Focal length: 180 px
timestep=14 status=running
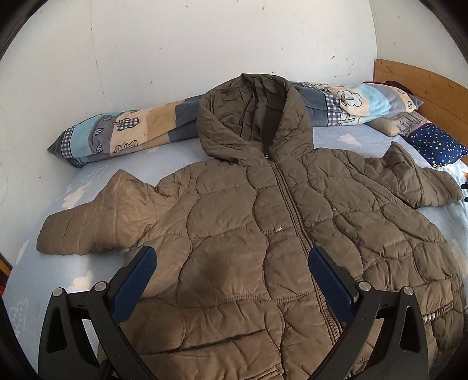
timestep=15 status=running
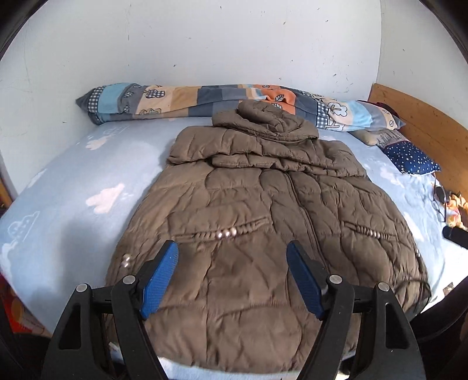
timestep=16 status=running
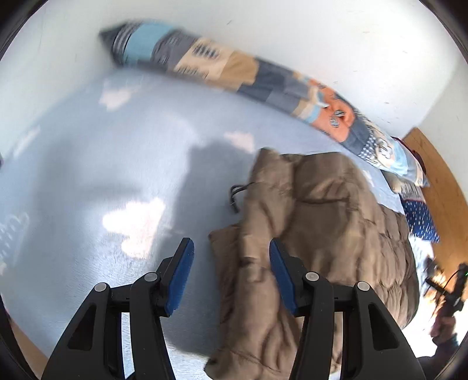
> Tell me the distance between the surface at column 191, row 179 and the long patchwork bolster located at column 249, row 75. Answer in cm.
Best guess: 45.4 cm.
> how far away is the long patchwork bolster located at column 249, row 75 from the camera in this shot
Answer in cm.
Somewhere near 53.2 cm.
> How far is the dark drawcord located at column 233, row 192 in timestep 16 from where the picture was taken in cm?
33.1 cm or so.
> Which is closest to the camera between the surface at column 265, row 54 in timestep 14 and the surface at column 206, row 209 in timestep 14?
Should be the surface at column 206, row 209 in timestep 14.
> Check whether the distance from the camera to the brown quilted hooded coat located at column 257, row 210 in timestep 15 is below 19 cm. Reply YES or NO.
NO
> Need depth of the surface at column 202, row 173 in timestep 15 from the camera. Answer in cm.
Estimated at 32.4 cm.
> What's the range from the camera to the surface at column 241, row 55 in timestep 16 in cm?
Roughly 53.3 cm.
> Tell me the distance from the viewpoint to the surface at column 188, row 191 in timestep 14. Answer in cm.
It's roughly 32.5 cm from the lens.
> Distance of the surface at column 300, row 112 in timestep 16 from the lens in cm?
About 59.1 cm from the camera.
